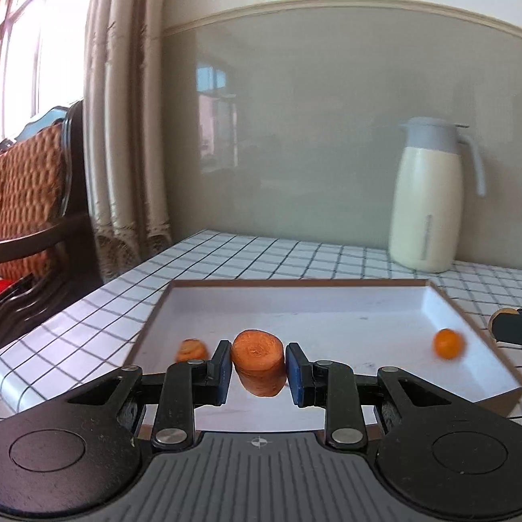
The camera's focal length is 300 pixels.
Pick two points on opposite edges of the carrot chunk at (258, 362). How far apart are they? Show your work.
Real size ≈ 3.4 cm
Endpoints: (255, 329), (261, 396)
Apparent size = √((261 - 255)² + (396 - 329)²) = 67 px
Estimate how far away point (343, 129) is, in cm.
54.4
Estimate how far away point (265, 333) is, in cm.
14.8
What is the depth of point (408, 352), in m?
0.287
